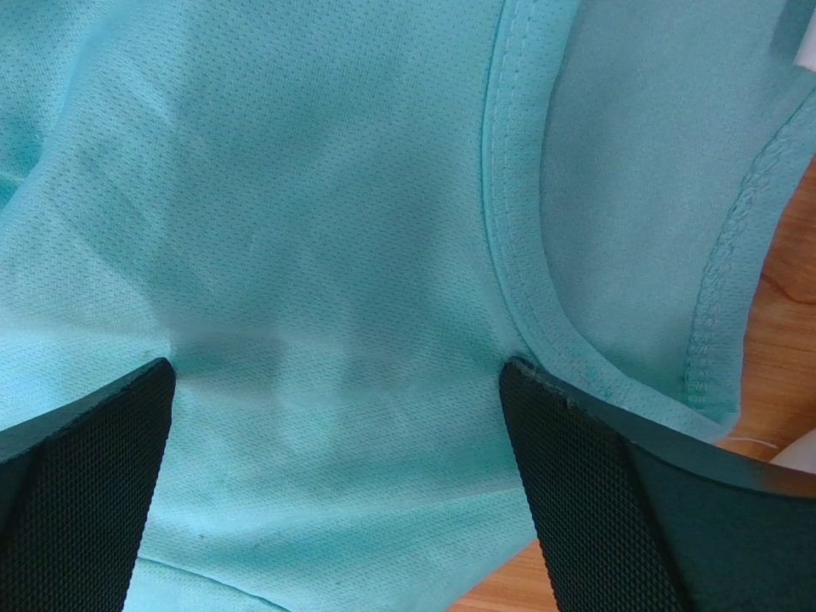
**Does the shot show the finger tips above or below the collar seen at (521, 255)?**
Below

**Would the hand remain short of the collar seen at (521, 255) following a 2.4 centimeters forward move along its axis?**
No

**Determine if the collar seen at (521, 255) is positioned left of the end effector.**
No

